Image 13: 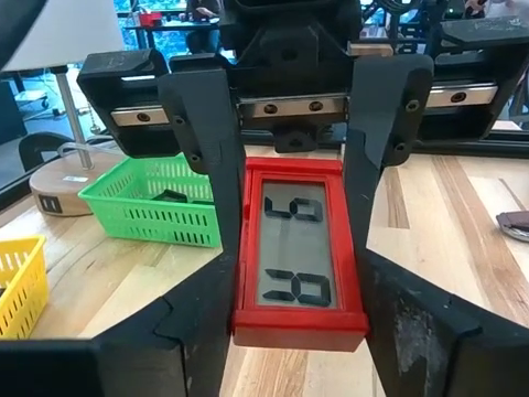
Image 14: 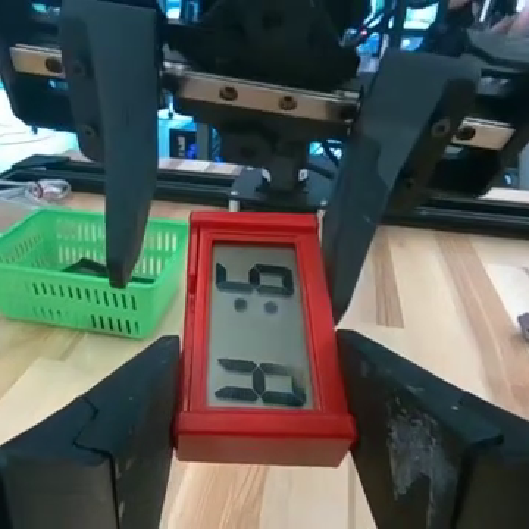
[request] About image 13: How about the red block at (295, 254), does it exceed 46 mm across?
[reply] Nope
